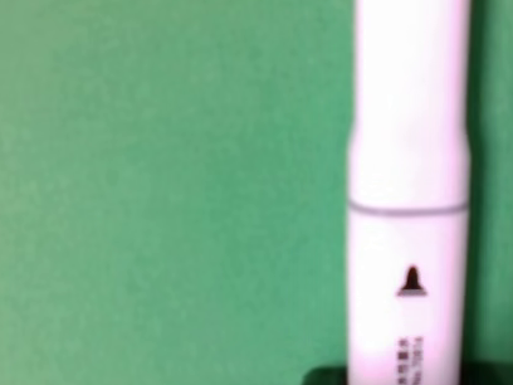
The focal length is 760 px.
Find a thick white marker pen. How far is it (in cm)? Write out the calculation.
Position in the image: (409, 150)
Edges: (347, 234), (465, 236)
Apparent span = sqrt((465 - 347)^2 + (236 - 234)^2) = 118 px
True span ≈ 1.6 cm
Depth = focal length * true span / apparent span = 760 * 1.6 / 118 = 10.3 cm
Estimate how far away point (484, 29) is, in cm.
10.8
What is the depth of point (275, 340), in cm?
12.4
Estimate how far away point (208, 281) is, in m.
0.120
